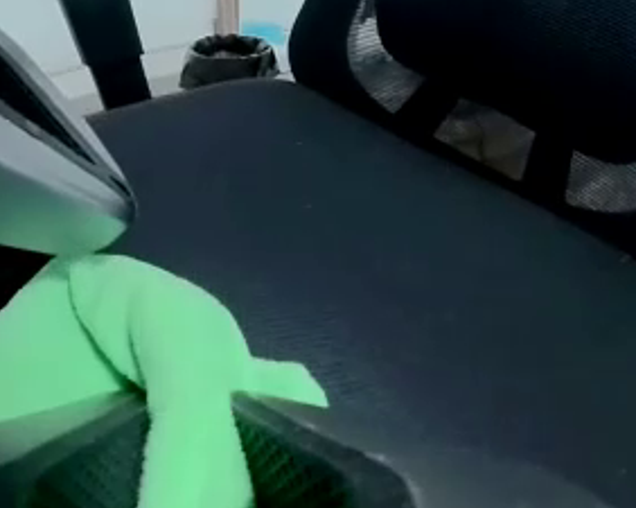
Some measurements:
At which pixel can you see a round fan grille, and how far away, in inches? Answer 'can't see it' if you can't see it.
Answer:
can't see it
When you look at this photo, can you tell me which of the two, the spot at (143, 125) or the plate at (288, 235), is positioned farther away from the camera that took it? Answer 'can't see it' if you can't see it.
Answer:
can't see it
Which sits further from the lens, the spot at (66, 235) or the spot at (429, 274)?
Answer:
spot at (429, 274)
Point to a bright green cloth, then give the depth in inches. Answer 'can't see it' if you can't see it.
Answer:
(152, 403), 3.6 inches
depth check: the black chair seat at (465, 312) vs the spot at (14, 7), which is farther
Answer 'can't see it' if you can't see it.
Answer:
spot at (14, 7)
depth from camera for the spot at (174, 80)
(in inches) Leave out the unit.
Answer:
49.1
